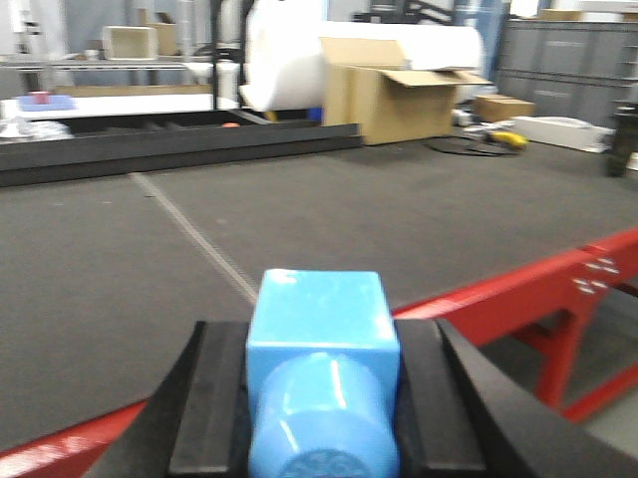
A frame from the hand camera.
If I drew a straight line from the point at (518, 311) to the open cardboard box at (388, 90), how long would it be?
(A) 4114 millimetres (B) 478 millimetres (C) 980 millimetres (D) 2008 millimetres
(C) 980 millimetres
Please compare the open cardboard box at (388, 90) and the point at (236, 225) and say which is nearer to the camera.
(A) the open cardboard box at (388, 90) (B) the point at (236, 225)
(B) the point at (236, 225)
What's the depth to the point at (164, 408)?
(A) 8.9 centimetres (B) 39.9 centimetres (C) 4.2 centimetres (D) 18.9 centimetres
(A) 8.9 centimetres
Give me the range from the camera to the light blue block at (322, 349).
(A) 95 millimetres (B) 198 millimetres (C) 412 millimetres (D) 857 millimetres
(A) 95 millimetres
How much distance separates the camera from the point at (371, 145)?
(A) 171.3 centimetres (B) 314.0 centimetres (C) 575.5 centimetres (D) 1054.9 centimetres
(A) 171.3 centimetres
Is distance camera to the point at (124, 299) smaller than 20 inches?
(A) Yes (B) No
(B) No
